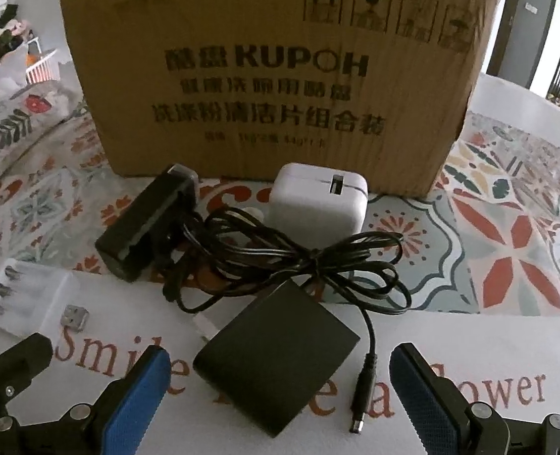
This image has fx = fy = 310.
[INFO] the black power adapter at (280, 364) vs the white adapter cube at (321, 205) nearer: black power adapter
[INFO] estimated depth of the box at (274, 72) (centimetres): 13.9
[INFO] distant one of pixel (327, 44), pixel (164, 424): pixel (327, 44)
[INFO] depth to pixel (134, 421) (centimetres): 6.9
[INFO] line length the white adapter cube at (321, 205) to the box at (274, 72) (centimetres): 7.3
[INFO] depth at pixel (280, 192) (centimetres): 13.2
